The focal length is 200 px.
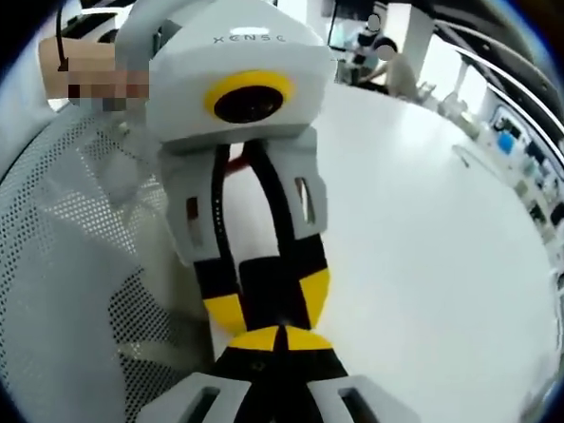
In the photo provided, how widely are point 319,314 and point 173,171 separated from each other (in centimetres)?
12.4

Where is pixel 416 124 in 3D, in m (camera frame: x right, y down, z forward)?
(0.419, -0.284, 0.484)

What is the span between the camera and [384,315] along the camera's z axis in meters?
0.14

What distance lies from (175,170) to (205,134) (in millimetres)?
29

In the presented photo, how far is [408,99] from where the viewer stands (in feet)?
4.96

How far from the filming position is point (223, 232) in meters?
0.11

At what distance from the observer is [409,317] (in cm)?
13.4

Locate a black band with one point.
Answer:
[60, 42]

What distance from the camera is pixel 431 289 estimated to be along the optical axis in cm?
15.2

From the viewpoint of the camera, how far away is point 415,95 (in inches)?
57.71

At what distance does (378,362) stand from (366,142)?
0.33 m

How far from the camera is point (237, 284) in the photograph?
0.11 meters

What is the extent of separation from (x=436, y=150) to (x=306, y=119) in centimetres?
49.1

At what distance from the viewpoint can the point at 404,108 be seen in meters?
0.59

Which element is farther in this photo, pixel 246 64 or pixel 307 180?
pixel 307 180

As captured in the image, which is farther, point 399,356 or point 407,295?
point 407,295

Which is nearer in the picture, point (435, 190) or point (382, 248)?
point (382, 248)

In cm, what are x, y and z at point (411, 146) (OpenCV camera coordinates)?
(27.7, -14.5, 35.1)
